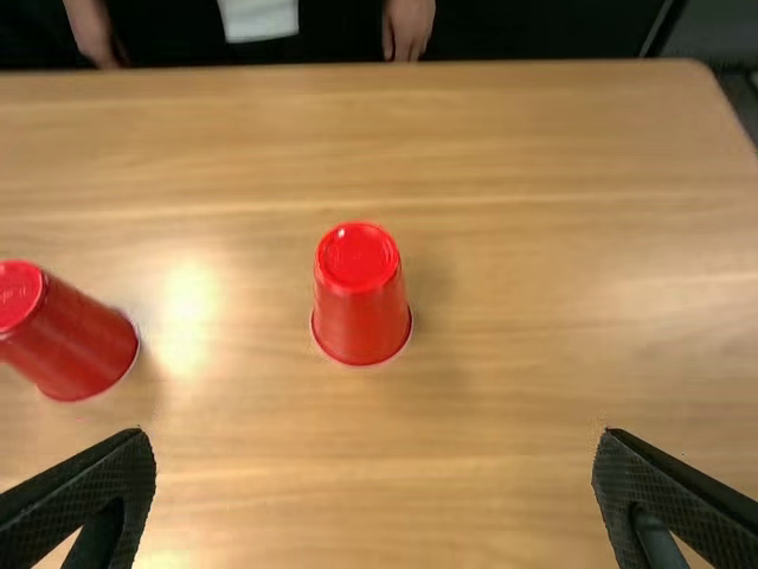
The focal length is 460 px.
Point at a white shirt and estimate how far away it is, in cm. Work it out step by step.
Location: (251, 20)
Endpoints: (224, 21), (296, 21)
Span in the image = 296 - 224 = 72 px
True span: about 9.5 cm
Depth = focal length * true span / span in the image = 460 * 9.5 / 72 = 60.7 cm
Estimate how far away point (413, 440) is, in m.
0.385
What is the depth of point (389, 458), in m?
0.378
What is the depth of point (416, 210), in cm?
49.7
